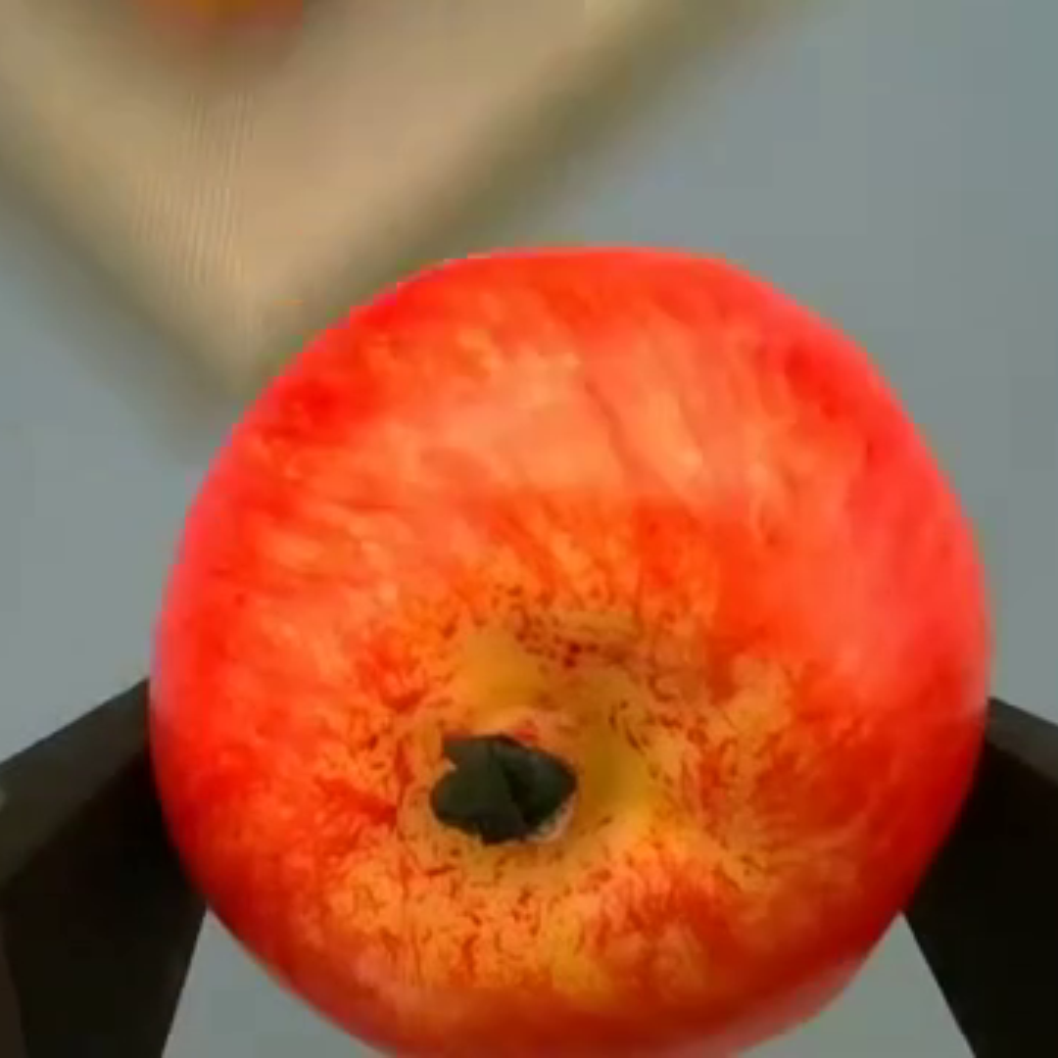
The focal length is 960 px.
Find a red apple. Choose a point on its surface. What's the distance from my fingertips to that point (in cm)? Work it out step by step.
Where the fingertips would meet: pixel (539, 705), depth ≈ 11.0 cm
Red apple: pixel (577, 642), depth ≈ 6.6 cm
Ahead = object depth - fingertip depth = 6.6 - 11.0 = -4.4 cm
Right of the fingertips ≈ -0.1 cm
Down from the fingertips ≈ -1.2 cm
Total distance = √(ahead² + right² + down²) = √((-4.4)² + (-0.1)² + (-1.2)²) = 4.6 cm
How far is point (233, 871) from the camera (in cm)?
7.3
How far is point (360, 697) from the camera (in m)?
0.068
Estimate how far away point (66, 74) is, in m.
0.251
